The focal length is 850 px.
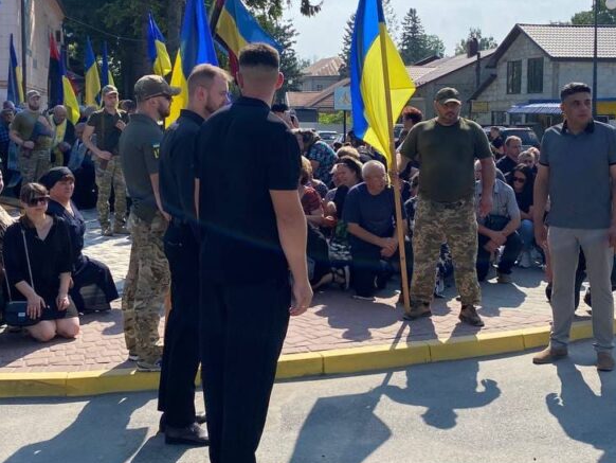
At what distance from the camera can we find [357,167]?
9.31 m

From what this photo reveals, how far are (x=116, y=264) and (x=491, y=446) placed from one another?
6.02 meters

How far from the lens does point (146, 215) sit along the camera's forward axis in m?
5.84

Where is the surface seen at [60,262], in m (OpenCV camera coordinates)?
(-1.98, 0.24, 7.04)

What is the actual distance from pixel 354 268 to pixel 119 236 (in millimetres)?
4456

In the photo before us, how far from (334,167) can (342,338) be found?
124 inches

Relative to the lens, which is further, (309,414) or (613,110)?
(613,110)

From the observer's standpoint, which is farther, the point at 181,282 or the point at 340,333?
the point at 340,333

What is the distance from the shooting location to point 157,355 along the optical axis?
603 cm

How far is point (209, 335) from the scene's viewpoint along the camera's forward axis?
4.02m

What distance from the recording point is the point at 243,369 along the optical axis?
3.90 m

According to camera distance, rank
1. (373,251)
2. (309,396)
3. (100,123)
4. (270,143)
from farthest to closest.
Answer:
1. (100,123)
2. (373,251)
3. (309,396)
4. (270,143)

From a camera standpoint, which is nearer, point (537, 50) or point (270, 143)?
point (270, 143)

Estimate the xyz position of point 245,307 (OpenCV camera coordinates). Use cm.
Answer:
(-28, 34, 384)

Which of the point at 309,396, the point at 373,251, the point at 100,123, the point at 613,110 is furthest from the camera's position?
the point at 613,110

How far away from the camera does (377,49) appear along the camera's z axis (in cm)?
771

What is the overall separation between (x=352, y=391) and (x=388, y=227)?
2.91 meters

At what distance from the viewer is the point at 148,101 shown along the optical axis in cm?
592

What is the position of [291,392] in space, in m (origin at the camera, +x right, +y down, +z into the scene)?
(-0.11, 1.08, 5.85)

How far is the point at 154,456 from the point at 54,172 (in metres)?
3.26

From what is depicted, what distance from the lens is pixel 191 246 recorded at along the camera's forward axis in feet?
15.5

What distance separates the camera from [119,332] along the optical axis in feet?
23.4

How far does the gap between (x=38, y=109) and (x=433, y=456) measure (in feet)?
35.4
